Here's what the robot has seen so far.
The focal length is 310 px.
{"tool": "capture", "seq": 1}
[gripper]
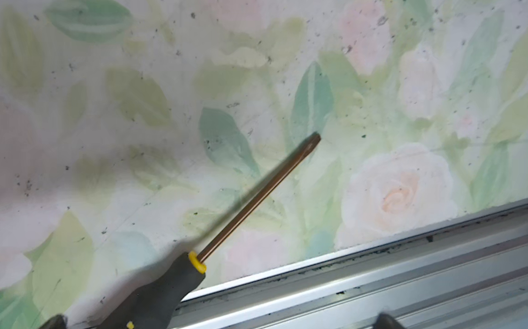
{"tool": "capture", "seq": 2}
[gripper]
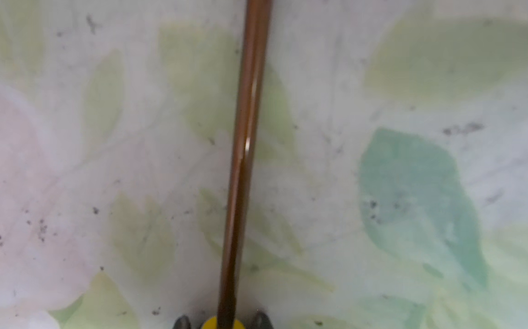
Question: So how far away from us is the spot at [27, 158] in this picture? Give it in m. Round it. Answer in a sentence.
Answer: From the viewpoint of this photo, the spot at [27, 158] is 0.08 metres away.

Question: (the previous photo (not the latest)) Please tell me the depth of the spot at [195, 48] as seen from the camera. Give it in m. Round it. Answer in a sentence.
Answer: From the look of it, the spot at [195, 48] is 0.15 metres from the camera.

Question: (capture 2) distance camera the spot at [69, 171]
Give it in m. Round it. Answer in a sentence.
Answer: The camera is separated from the spot at [69, 171] by 0.08 metres.

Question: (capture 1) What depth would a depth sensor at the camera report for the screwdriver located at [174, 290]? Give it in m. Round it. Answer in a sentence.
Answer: Relative to the camera, the screwdriver located at [174, 290] sits at a depth of 0.16 metres.

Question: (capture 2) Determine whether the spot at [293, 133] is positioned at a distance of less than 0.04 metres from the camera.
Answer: nope

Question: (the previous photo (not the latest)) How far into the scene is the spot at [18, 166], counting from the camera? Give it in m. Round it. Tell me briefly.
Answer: The spot at [18, 166] sits 0.14 metres from the camera.

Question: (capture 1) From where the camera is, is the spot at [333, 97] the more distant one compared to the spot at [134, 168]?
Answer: yep

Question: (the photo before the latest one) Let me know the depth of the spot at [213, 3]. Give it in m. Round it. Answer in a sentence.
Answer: The camera's distance to the spot at [213, 3] comes out to 0.15 metres.

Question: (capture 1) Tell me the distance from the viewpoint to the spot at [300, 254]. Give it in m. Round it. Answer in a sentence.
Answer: The camera sees the spot at [300, 254] at a depth of 0.21 metres.

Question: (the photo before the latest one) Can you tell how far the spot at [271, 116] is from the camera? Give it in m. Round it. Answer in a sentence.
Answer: From where the picture was taken, the spot at [271, 116] is about 0.18 metres away.

